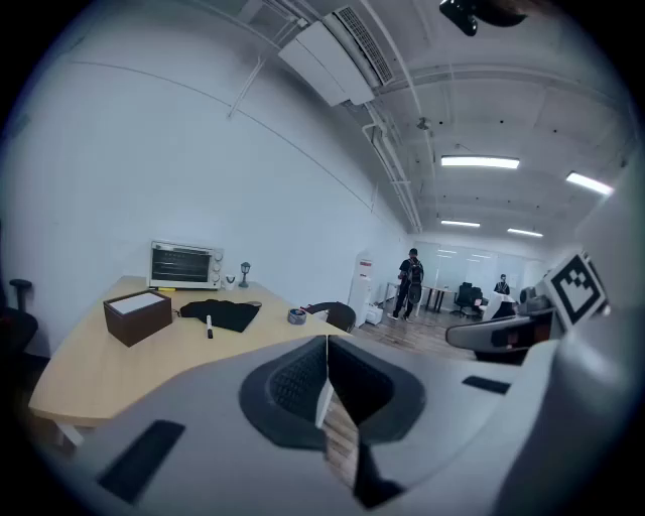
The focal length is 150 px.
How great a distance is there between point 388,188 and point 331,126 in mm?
2404

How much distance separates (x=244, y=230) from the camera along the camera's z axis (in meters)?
1.150

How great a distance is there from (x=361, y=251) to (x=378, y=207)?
121.9 cm

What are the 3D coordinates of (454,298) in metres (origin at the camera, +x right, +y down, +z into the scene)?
(4.418, 1.362, 4.151)

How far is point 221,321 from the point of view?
501 millimetres

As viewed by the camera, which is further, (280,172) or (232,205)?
(280,172)

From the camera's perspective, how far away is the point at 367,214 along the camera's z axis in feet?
9.122

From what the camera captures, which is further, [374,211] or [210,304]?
[374,211]

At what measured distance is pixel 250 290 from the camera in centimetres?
99.3

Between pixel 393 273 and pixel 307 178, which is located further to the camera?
pixel 393 273

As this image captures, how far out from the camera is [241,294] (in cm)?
88.1

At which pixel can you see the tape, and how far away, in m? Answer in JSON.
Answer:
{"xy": [297, 314], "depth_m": 0.725}

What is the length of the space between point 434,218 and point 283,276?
19.797 ft

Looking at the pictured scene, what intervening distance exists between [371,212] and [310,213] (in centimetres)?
168.9

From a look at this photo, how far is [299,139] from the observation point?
1.407 meters

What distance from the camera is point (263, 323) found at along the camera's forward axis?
609mm

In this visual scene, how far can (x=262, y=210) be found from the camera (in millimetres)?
1249

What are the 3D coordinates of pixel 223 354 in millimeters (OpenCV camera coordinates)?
(-298, 281, 354)
